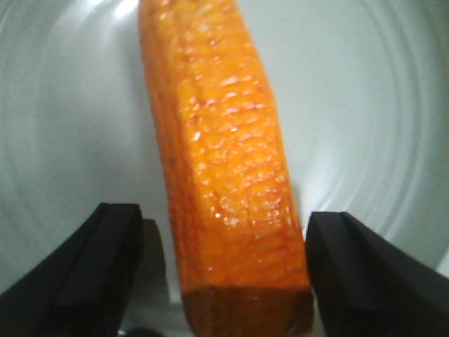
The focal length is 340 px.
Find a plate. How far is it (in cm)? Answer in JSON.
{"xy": [372, 105], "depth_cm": 14.6}
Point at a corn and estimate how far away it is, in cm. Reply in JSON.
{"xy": [224, 176], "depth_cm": 9.9}
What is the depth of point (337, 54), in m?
0.145
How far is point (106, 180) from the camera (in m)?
0.132
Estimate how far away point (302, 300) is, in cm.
9.9
